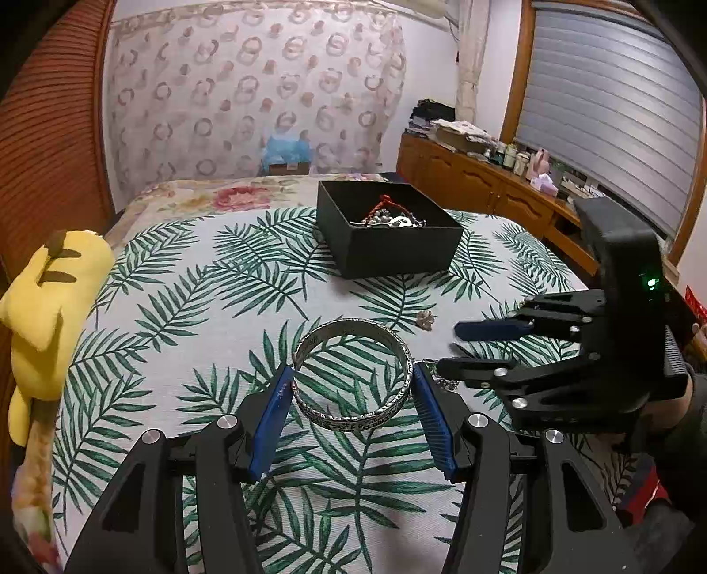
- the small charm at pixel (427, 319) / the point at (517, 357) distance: 9.7 cm.
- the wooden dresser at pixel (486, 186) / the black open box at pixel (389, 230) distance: 154.5 cm.
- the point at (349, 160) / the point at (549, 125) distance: 162.0 cm.
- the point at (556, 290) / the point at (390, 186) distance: 28.2 cm.
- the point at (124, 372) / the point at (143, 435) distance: 13.9 cm.
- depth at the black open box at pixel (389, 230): 23.4 cm.
